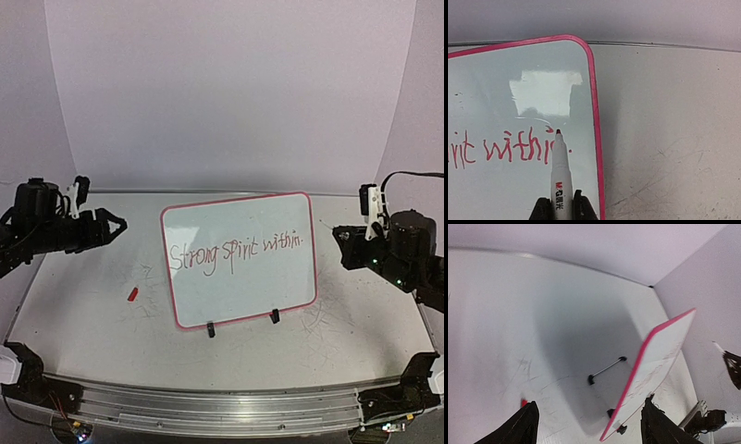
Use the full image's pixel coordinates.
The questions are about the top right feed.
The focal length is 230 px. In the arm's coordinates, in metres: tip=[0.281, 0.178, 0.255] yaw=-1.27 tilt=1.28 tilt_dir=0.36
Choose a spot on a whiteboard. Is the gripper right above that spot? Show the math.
Whiteboard: at (471, 96)
Going straight down, the gripper lands at: (566, 206)
Gap right in the image ≈ -0.116 m
Gap up in the image ≈ 0.144 m
Image right, in the arm's axes = (cos(yaw), sin(yaw)) = (cos(-1.27), sin(-1.27)) = (0.296, -0.955)
Image up, in the arm's axes = (-sin(yaw), cos(yaw)) = (0.955, 0.296)
Move = gap right × image right + gap up × image up = -0.116 × (0.296, -0.955) + 0.144 × (0.955, 0.296) = (0.103, 0.153) m
Goal = tip + move = (0.281, 0.178) + (0.103, 0.153) = (0.384, 0.331) m
Distance to move = √(0.103² + 0.153²) = 0.184 m
Lined up (within 0.02 m)? 0.184 ≥ 0.02, so no
